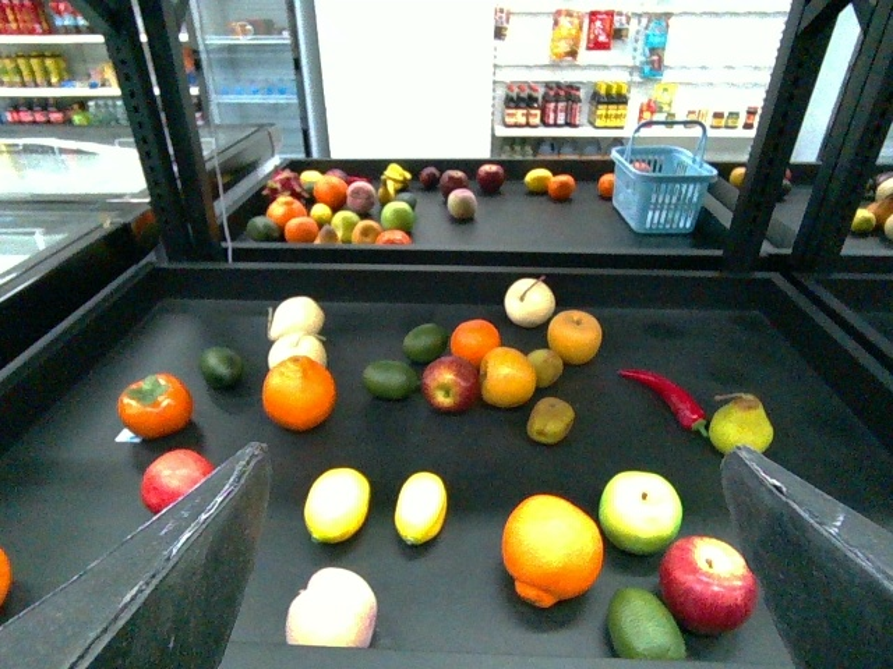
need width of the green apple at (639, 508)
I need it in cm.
8.3cm
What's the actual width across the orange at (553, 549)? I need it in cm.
9.6cm
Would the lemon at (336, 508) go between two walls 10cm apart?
yes
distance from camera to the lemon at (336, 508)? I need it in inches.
22.9in
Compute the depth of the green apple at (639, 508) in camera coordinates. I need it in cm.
57.0cm
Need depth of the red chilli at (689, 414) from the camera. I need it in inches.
29.5in
